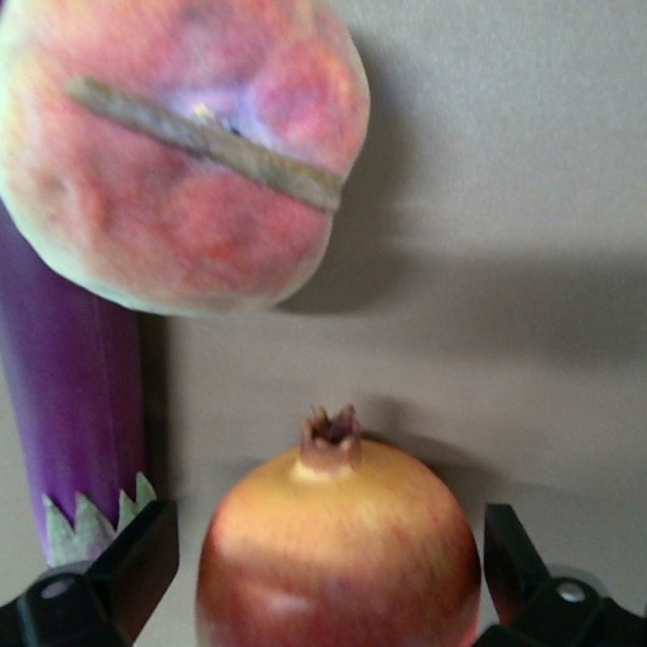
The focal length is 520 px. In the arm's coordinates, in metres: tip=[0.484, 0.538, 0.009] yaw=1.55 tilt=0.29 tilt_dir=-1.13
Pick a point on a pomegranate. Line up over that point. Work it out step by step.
Pomegranate: at (337, 553)
Where the gripper would land: (348, 491)
Error right in the image ~ 0.016 m, ignoring height (the point only appears left of the landing spot because of the viewpoint)
Error up in the image ~ 0.021 m, ignoring height (the point only appears below the landing spot because of the viewpoint)
Image right, in the arm's axes = (cos(yaw), sin(yaw)) = (cos(1.55), sin(1.55)) = (0.021, 1.000)
Image up, in the arm's axes = (-sin(yaw), cos(yaw)) = (-1.000, 0.021)
Move = error right * image right + error up * image up = 0.016 * (0.021, 1.000) + 0.021 * (-1.000, 0.021) = (-0.021, 0.016) m
Target = tip + move = (0.484, 0.538) + (-0.021, 0.016) = (0.463, 0.554) m
Length of the move = sqrt((-0.021)**2 + 0.016**2) = 0.026 m
Already lined up (within 0.02 m)? 0.026 >= 0.02, so no
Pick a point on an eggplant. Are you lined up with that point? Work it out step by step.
Eggplant: at (64, 365)
Where the gripper would land: (348, 491)
Error right in the image ~ -0.076 m
Error up in the image ~ 0.049 m
Image right, in the arm's axes = (cos(yaw), sin(yaw)) = (cos(1.55), sin(1.55)) = (0.021, 1.000)
Image up, in the arm's axes = (-sin(yaw), cos(yaw)) = (-1.000, 0.021)
Move = error right * image right + error up * image up = -0.076 * (0.021, 1.000) + 0.049 * (-1.000, 0.021) = (-0.051, -0.075) m
Target = tip + move = (0.484, 0.538) + (-0.051, -0.075) = (0.433, 0.463) m
Length of the move = sqrt((-0.051)**2 + (-0.075)**2) = 0.091 m
Lined up (within 0.02 m)? 0.091 >= 0.02, so no
